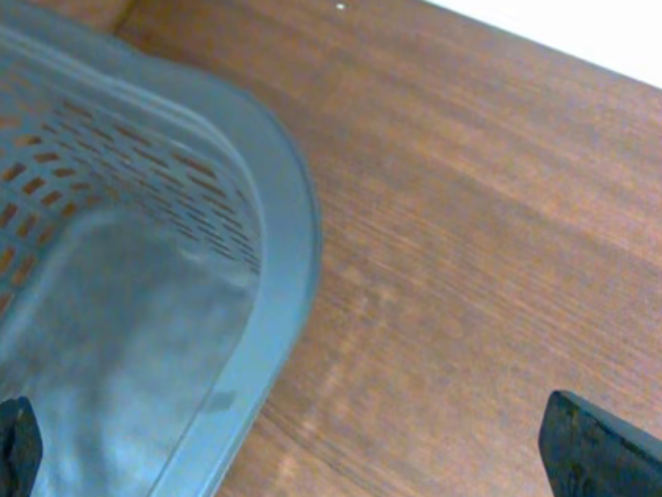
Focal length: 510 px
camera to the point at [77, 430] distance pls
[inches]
17 inches.
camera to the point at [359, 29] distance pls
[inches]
20 inches.
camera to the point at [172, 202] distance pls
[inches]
14 inches.
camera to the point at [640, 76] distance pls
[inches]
18 inches.
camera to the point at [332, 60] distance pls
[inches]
20 inches.
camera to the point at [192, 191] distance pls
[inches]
11 inches.
